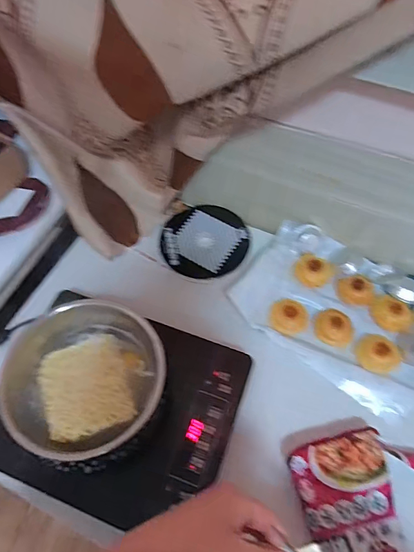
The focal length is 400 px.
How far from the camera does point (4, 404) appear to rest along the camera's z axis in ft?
1.665

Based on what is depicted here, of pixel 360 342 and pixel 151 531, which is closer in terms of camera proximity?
pixel 151 531

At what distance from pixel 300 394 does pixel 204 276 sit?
266 millimetres

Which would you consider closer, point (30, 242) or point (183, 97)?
point (183, 97)

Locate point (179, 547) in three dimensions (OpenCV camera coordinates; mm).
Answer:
(-22, 216, 322)

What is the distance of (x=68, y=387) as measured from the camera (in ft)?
1.804

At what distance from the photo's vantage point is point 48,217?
0.751 meters

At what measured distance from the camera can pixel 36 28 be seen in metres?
0.486

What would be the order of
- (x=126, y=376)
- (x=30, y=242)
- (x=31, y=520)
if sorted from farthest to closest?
(x=31, y=520), (x=30, y=242), (x=126, y=376)

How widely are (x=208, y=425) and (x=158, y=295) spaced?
233 millimetres

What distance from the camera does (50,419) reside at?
20.84 inches

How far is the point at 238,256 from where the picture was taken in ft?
2.547

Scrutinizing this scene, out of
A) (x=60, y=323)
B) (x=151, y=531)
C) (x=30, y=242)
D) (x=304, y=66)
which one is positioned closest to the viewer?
(x=151, y=531)

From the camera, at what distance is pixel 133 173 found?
82.9cm

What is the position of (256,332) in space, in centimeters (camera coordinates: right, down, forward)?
(8.0, 9.2, 66.2)

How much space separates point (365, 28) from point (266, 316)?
1.430 ft

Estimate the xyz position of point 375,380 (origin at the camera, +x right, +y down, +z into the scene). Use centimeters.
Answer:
(27.2, 17.0, 66.1)

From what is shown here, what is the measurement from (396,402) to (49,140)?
76.2 centimetres

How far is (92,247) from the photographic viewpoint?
778 millimetres

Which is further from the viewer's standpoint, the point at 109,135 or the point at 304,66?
the point at 109,135

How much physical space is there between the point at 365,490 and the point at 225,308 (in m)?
0.322

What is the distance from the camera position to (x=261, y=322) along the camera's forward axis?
69.7 cm

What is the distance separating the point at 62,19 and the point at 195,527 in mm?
559
